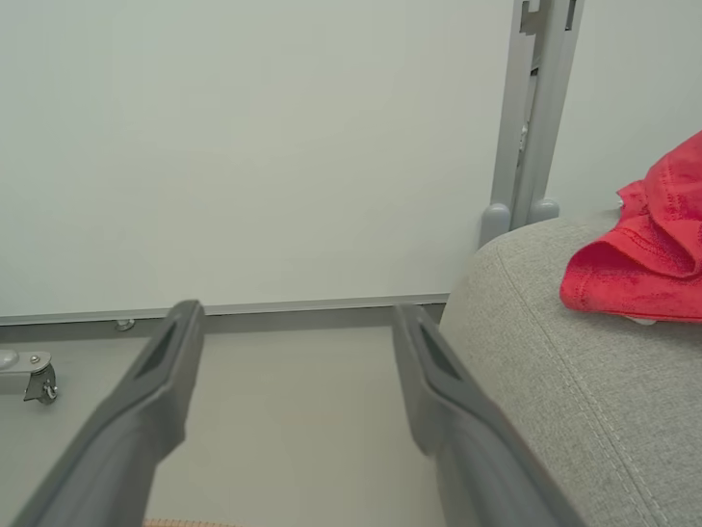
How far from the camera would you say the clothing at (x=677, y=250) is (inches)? 12.4 inches.
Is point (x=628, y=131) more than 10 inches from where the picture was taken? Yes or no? Yes.
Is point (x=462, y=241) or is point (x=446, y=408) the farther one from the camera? Point (x=462, y=241).
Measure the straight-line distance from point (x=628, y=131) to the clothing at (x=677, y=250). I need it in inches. 19.2 inches.
